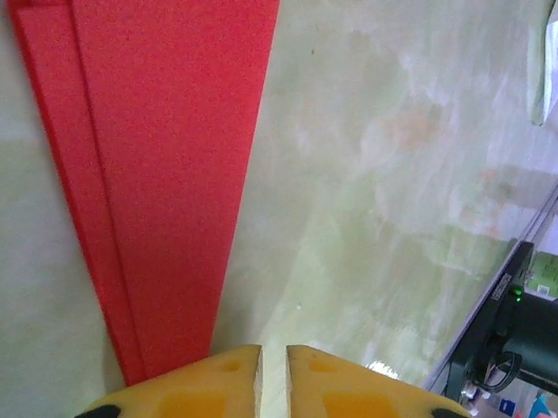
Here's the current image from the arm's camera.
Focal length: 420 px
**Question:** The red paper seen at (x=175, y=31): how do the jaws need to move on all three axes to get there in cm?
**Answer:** left: 1.4; up: 6.6; back: 0.5

